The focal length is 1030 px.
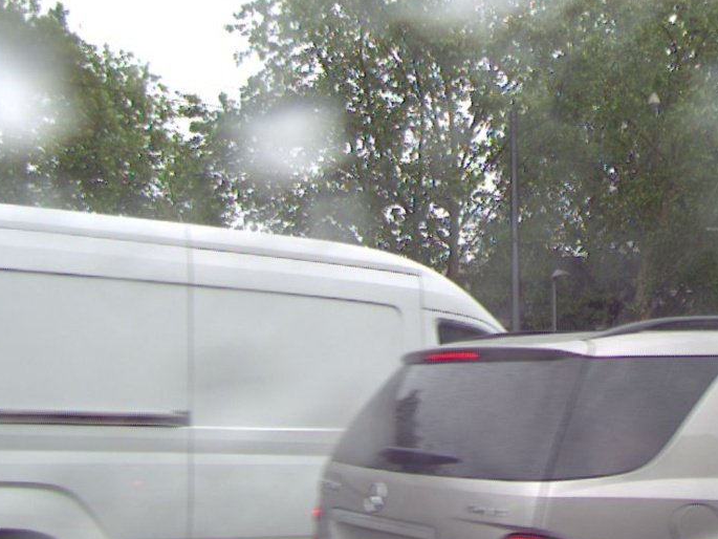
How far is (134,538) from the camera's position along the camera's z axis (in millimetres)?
5370

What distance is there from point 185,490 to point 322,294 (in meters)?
1.35

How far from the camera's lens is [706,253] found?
3754 cm

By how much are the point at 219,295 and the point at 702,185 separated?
105 ft

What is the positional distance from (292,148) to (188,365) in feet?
4.28

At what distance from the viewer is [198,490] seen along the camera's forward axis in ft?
18.2

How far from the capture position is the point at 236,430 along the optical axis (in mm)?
5703

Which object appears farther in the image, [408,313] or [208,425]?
[408,313]

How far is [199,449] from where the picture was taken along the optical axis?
18.3 ft

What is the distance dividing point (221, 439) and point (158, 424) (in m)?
0.35

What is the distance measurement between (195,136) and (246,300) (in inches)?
34.9

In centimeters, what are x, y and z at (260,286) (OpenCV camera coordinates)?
(-55, 10, 586)

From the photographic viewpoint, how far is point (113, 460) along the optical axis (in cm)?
533

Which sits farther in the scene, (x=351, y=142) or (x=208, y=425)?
(x=351, y=142)

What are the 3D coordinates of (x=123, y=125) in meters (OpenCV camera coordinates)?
(-1.19, -0.69, 5.47)

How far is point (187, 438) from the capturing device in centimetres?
556

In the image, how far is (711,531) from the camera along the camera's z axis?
3.15 m

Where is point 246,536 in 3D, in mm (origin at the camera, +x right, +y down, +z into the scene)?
(-620, 1422, 5651)

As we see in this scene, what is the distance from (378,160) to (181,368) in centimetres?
163

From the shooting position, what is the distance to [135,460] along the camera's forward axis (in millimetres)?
5410
